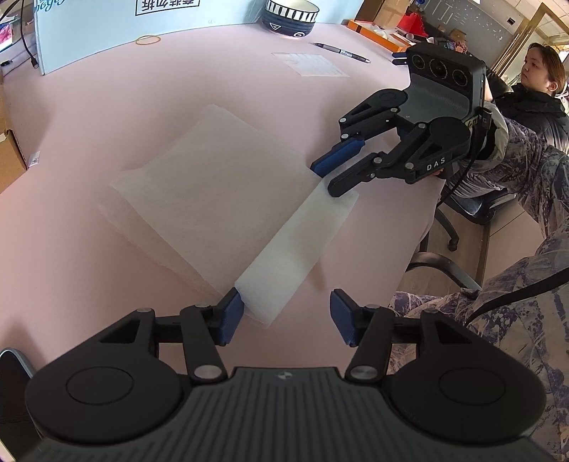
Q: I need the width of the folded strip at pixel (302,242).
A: 4cm, roughly.
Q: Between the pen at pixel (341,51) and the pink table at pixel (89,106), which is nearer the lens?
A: The pink table sits closer.
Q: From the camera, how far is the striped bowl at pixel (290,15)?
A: 40cm from the camera.
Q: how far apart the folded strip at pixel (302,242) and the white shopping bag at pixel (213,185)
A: 9cm
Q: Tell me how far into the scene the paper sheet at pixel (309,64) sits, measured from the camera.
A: The paper sheet at pixel (309,64) sits about 40cm away.
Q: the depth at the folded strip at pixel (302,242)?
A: About 21cm.
